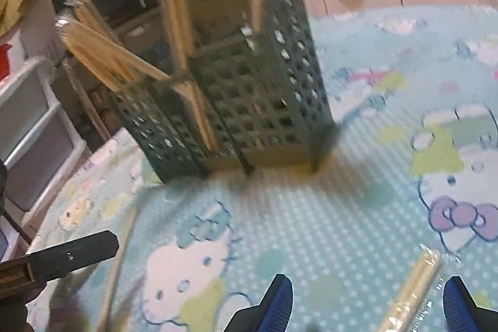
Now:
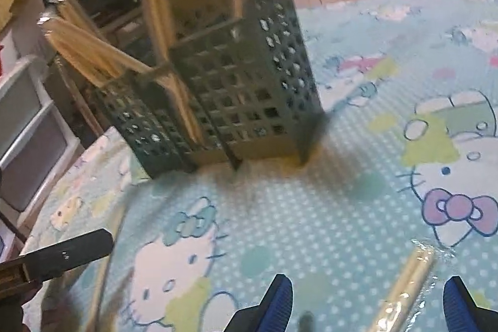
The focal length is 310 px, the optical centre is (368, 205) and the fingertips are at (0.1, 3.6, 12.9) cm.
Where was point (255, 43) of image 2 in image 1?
[272, 55]
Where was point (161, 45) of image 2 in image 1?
[179, 54]
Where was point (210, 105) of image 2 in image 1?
[226, 113]
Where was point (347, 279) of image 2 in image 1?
[358, 281]
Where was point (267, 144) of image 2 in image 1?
[280, 153]
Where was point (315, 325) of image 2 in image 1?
[327, 324]
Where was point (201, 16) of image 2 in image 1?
[216, 26]
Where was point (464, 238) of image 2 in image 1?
[468, 243]
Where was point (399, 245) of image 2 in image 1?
[408, 250]
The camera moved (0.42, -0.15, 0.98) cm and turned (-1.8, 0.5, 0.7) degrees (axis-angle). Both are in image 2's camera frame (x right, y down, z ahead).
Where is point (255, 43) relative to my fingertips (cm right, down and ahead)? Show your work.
Same point in image 1: (272, 55)
Lens distortion: too large to triangulate
Depth ≈ 14.2 cm
Right of the camera ≈ -6.1 cm
Down from the camera ≈ -8.7 cm
From the fingertips = (right, down, depth) - fingertips = (-6.1, -8.7, 14.2) - (0.1, 3.6, 12.9) = (-6.2, -12.3, 1.3) cm
Between the fingers? no
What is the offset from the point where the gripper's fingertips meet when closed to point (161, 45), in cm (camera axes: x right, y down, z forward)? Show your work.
Same point in image 1: (179, 54)
Lens distortion: too large to triangulate
Depth ≈ 14.0 cm
Right of the camera ≈ -12.8 cm
Down from the camera ≈ -9.9 cm
From the fingertips = (right, down, depth) - fingertips = (-12.8, -9.9, 14.0) - (0.1, 3.6, 12.9) = (-12.9, -13.5, 1.1) cm
Between the fingers? no
